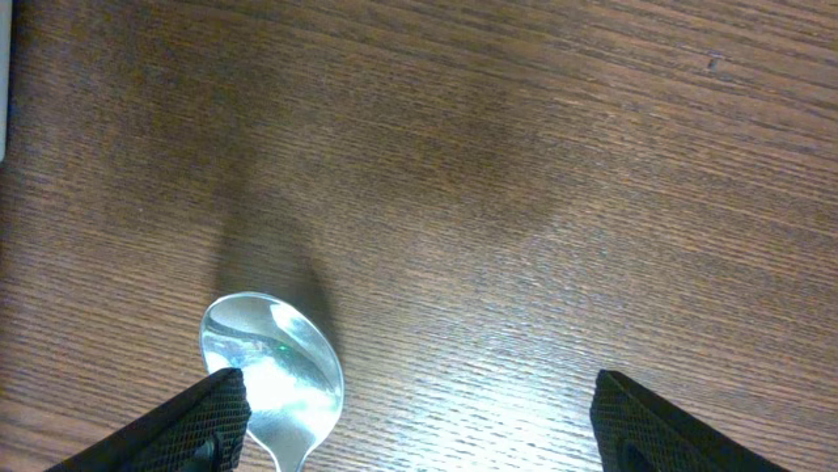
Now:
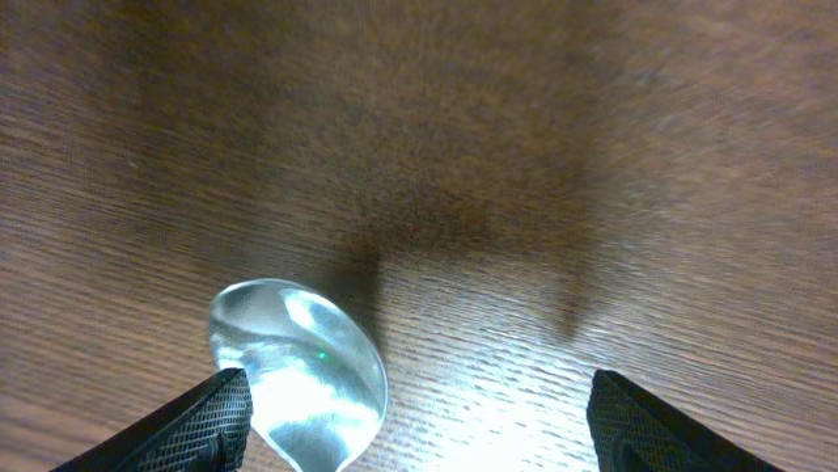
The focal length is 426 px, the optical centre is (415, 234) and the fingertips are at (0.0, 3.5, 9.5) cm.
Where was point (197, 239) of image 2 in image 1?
[191, 267]
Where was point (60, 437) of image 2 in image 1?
[69, 439]
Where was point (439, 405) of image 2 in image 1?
[387, 397]
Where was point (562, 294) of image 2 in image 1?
[479, 302]
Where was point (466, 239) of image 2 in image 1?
[402, 261]
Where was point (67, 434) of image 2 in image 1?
[75, 436]
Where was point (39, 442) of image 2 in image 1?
[50, 444]
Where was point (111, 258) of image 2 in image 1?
[120, 284]
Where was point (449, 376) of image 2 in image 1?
[395, 372]
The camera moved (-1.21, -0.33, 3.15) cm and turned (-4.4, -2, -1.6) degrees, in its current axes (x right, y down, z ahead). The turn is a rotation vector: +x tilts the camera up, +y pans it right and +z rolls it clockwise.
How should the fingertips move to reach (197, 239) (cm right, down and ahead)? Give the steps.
Match in image 1: (191, 267)
Lens distortion: small, but there's too little parallax to triangulate reliably
Estimated depth ≈ 11.1 cm
Right of the camera = (x - centre x) * depth / focal length = (197 - 415) * 11.1 / 426 = -5.7 cm
Down from the camera = (y - centre y) * depth / focal length = (239 - 234) * 11.1 / 426 = 0.1 cm
From the fingertips = (right, down, depth) - fingertips = (-5.7, 0.1, 11.1) - (0.0, 3.5, 9.5) = (-5.7, -3.4, 1.6) cm
Between the fingers? no
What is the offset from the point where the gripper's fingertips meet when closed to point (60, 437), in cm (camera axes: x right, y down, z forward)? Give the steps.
Match in image 1: (69, 439)
Lens distortion: small
Corrected for the turn = (69, 439) rotated by (4.4, 2, 1.6) degrees = (99, 386)
Parallax in y = 386 - 437 = -51 px
Pixels from centre = 386 - 234 = 152 px
Depth = (focal length * move down - pixels from centre * move ahead) / parallax = (426 * (-0.33) - 152 * 3.15) / (-51) = (-140.58 - 478.8) / (-51) = -619.38 / (-51) = 12.1 cm
Right of the camera ≈ -10.2 cm
Down from the camera ≈ 5.9 cm
From the fingertips = (right, down, depth) - fingertips = (-10.2, 5.9, 12.1) - (0.0, 3.5, 9.5) = (-10.2, 2.4, 2.6) cm
Between the fingers? no
